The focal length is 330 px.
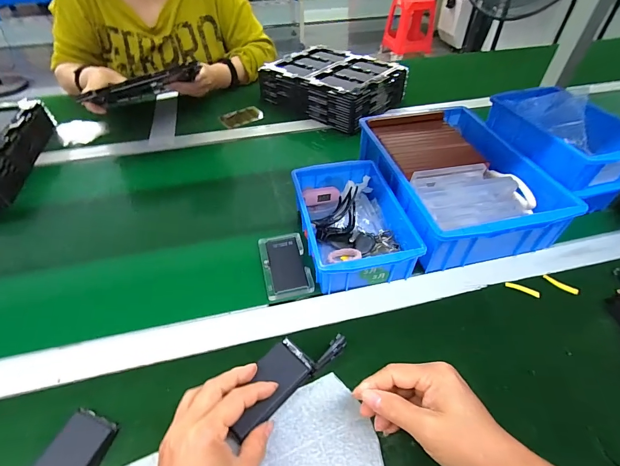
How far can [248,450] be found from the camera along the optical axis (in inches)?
10.70

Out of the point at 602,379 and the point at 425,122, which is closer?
the point at 602,379

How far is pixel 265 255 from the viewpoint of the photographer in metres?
0.463

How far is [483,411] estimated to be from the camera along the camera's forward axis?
25.7cm

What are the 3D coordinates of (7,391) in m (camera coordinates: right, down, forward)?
(-0.317, 0.166, 0.347)

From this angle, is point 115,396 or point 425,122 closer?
point 115,396

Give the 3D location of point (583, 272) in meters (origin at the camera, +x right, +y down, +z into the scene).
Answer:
(0.374, 0.053, 0.453)

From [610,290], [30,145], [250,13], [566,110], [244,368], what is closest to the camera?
[244,368]

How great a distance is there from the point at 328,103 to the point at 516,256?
1.500ft

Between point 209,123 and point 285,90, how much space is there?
0.614ft

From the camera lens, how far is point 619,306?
402 mm

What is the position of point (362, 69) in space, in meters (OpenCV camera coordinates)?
(0.120, -0.372, 0.754)

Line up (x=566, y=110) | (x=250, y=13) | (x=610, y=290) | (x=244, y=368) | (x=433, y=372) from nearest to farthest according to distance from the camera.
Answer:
1. (x=433, y=372)
2. (x=244, y=368)
3. (x=610, y=290)
4. (x=566, y=110)
5. (x=250, y=13)

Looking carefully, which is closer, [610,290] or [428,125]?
[610,290]

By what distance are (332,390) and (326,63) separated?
2.347 feet

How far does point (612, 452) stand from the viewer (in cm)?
30.4

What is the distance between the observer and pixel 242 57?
0.848 meters

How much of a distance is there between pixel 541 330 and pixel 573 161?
0.736 ft

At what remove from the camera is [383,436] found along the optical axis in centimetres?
30.8

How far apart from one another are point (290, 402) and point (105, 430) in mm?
172

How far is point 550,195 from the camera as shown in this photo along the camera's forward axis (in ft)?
1.485

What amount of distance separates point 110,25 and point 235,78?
311 mm

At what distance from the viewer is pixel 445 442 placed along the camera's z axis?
9.55 inches
